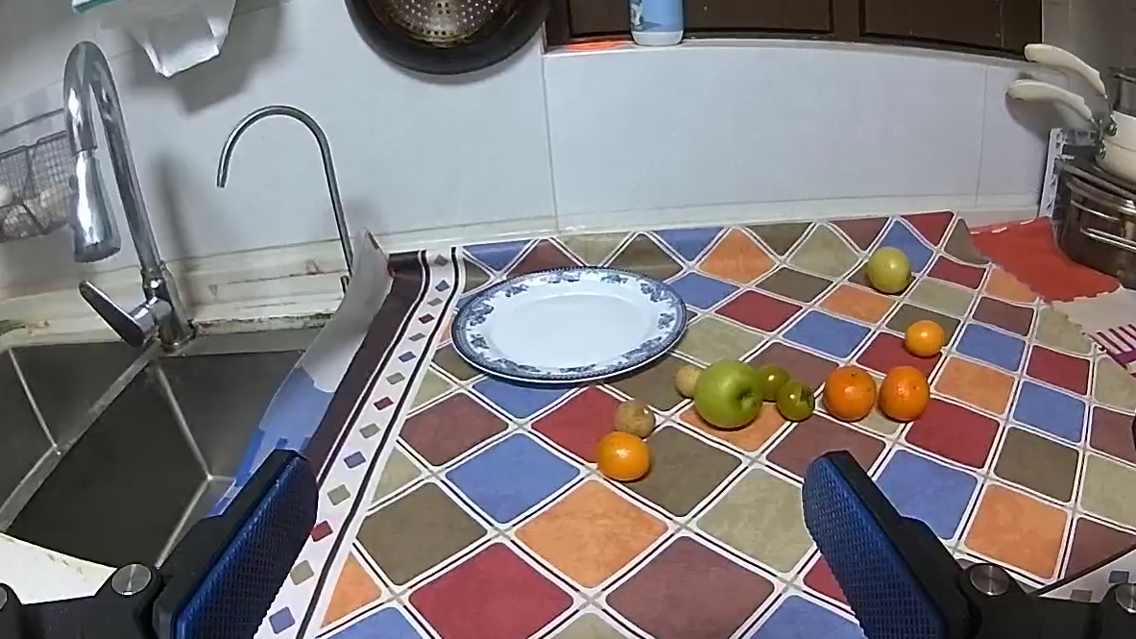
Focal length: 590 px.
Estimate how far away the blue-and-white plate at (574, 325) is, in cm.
54.7
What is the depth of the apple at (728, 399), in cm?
41.3
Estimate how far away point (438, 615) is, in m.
0.280
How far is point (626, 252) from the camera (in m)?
0.662
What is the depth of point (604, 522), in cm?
33.9
